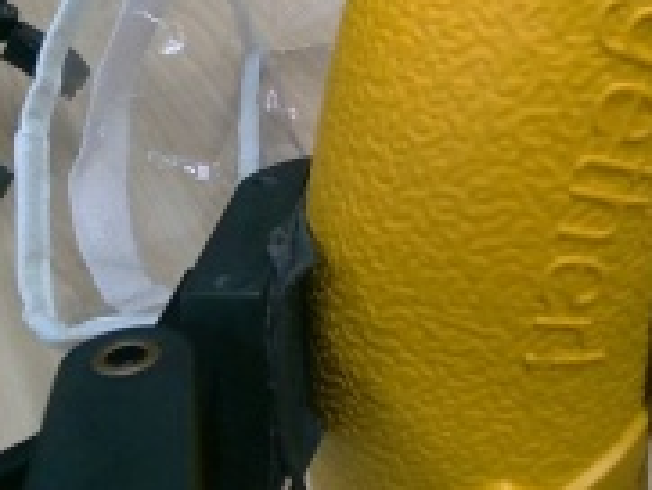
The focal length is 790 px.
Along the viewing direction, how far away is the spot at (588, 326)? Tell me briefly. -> Somewhere near 72 millimeters.
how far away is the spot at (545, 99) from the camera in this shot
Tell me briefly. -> It's 63 millimeters away.
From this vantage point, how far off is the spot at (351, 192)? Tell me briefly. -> Roughly 76 millimeters from the viewpoint.
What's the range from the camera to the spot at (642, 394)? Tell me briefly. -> Looks like 79 millimeters.
